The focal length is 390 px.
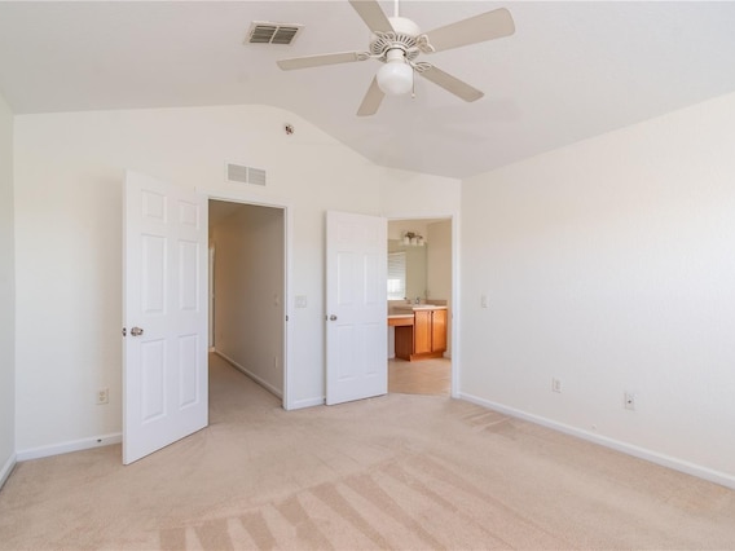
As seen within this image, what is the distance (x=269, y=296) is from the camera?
4505mm

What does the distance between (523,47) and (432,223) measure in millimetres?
4474

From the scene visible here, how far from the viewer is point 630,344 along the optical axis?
274 cm

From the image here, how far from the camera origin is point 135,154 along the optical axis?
10.1 ft

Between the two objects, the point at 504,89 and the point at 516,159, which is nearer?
the point at 504,89

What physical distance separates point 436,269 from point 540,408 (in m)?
3.50

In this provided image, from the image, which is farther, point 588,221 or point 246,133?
point 246,133

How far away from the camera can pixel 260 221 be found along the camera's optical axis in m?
4.71

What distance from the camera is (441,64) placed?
2.44 metres

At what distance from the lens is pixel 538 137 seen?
310 centimetres

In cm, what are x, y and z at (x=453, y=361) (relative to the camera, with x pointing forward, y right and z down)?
(416, 92, 92)

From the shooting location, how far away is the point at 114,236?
2992 mm

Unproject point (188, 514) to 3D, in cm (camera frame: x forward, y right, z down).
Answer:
(208, -93, 125)

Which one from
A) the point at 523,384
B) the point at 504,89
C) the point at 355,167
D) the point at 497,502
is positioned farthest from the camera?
the point at 355,167

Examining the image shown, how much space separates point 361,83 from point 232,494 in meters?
2.82

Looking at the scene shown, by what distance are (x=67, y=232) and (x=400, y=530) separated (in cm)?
292

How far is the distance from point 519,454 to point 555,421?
688 mm

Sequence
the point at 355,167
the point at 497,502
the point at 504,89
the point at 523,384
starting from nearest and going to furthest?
the point at 497,502 → the point at 504,89 → the point at 523,384 → the point at 355,167

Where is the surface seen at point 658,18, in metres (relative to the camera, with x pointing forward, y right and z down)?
(1.85, 1.40, -1.24)

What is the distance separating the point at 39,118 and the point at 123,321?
155 centimetres

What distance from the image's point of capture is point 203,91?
3.02 meters

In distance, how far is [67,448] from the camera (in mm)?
2842

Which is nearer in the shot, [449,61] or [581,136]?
[449,61]
